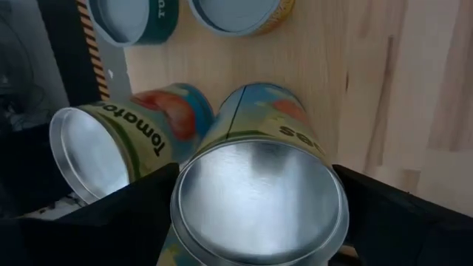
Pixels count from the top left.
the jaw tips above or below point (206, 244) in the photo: above
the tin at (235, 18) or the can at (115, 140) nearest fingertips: can
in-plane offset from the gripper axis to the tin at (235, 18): left 0.5 inches, up 2.9 inches
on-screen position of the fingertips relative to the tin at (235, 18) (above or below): below
